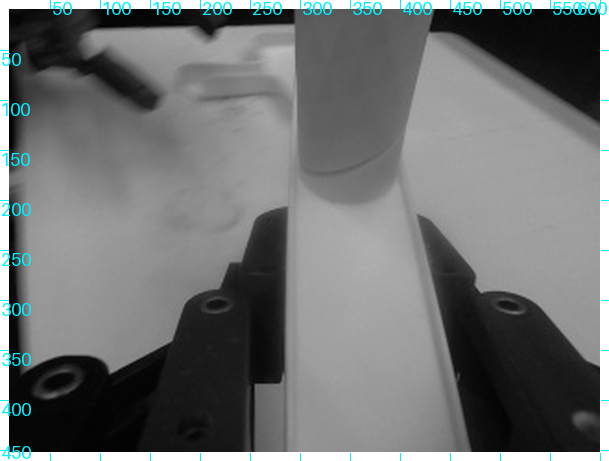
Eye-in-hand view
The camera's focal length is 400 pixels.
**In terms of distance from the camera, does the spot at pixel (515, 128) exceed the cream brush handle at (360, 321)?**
yep

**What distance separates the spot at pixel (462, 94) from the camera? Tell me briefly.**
Roughly 0.441 m.

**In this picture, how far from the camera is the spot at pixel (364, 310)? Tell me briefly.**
That's 0.076 m.

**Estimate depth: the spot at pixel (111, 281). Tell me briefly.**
Roughly 0.221 m.

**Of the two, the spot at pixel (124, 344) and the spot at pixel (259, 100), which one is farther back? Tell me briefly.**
I think the spot at pixel (259, 100).

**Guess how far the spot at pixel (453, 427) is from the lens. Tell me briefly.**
0.062 m from the camera.

